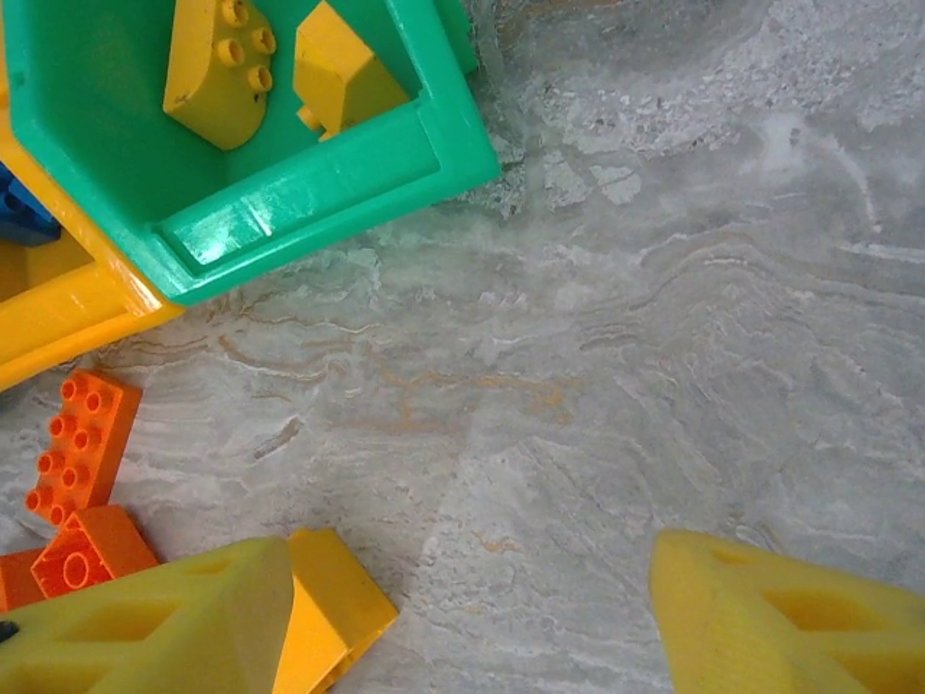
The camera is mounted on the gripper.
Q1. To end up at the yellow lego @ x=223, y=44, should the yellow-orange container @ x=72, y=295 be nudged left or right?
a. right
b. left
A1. a

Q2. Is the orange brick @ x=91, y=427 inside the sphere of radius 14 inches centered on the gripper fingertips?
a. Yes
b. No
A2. a

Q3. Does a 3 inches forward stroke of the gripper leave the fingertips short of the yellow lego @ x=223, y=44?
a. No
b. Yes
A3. b

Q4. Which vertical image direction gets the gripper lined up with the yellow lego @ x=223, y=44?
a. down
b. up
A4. b

